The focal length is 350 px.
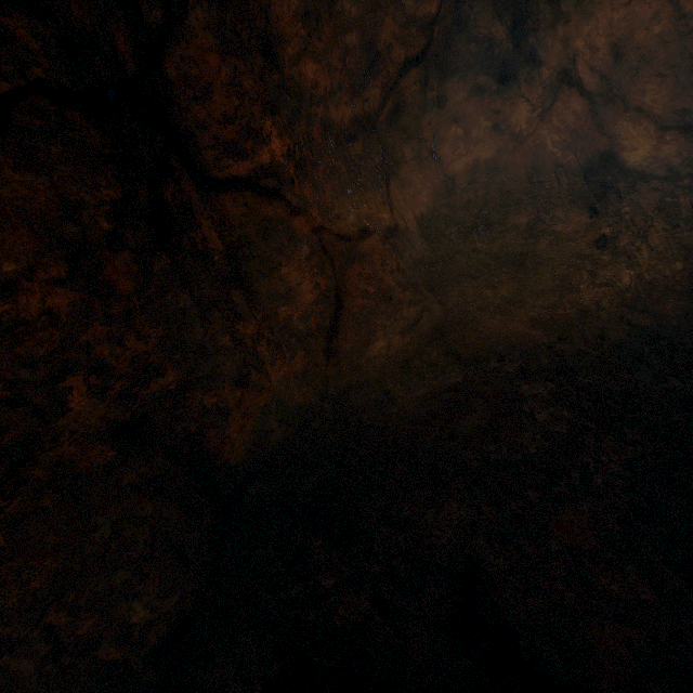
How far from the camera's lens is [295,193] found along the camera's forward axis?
9.05 ft

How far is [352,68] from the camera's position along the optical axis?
3.64 metres

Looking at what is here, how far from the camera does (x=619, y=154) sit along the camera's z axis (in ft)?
18.6

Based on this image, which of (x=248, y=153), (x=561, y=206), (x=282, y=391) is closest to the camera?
(x=248, y=153)

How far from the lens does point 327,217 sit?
3070mm

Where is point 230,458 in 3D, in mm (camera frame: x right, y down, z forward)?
(-846, 814, 2518)

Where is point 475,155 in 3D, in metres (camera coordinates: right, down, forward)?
(2.49, -3.68, 6.68)

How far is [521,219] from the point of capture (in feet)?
16.1

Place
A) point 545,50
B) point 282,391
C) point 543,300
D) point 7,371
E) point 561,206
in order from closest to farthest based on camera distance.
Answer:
point 7,371 → point 282,391 → point 543,300 → point 561,206 → point 545,50

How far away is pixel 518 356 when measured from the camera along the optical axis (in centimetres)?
300

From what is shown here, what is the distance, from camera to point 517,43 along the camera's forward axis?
17.9ft

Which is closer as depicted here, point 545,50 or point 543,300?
point 543,300

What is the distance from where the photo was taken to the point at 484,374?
293cm

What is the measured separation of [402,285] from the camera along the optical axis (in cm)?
346

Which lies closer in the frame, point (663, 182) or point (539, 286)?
point (539, 286)

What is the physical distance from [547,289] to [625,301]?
693 millimetres

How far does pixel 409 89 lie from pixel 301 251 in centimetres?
338

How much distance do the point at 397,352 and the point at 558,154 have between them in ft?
17.8

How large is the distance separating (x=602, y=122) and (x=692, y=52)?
3.77 feet

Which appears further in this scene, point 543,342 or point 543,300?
point 543,300

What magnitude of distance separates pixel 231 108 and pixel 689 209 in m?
5.53

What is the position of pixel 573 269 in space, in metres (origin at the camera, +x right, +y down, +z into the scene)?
(2.53, -0.86, 3.86)

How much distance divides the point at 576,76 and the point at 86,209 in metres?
7.05
